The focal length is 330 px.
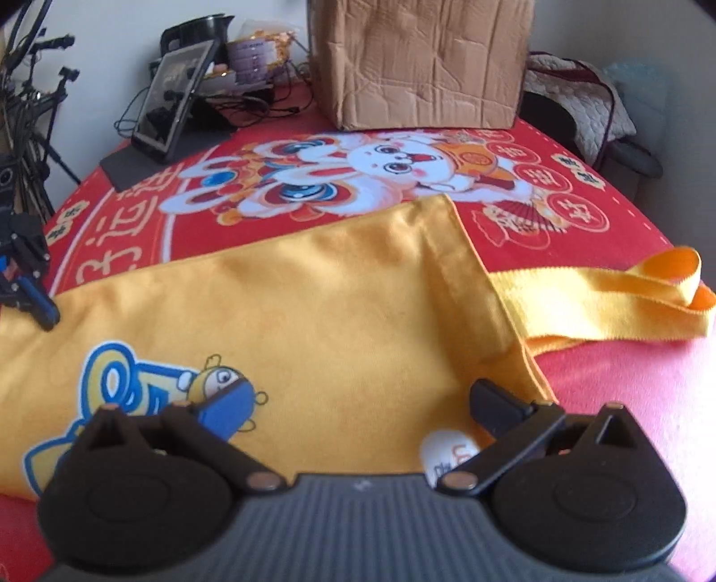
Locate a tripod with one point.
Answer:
(27, 98)

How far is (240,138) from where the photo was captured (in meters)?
0.416

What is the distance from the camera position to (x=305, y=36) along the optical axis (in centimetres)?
72.2

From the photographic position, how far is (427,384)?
0.158 meters

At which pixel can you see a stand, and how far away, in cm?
(172, 103), 35.8 cm

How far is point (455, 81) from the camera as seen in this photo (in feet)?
1.268

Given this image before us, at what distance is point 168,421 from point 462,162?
1.266 ft

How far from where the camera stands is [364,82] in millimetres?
365

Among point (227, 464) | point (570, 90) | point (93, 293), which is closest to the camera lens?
point (227, 464)

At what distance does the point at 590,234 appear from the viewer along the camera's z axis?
0.875 feet

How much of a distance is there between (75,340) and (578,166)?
24.60 inches

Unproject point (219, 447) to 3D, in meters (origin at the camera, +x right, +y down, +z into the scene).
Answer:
(-0.034, 0.034, 0.069)

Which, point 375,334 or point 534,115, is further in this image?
point 534,115

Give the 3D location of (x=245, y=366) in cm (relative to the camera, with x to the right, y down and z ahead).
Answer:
(-6.1, 3.3, 16.7)

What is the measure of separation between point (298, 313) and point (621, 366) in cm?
21.3

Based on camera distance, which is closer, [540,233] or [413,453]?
[413,453]

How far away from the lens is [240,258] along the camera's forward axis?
0.680 feet

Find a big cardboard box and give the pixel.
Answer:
[425,62]

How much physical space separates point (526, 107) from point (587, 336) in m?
0.847

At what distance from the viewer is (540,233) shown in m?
0.263
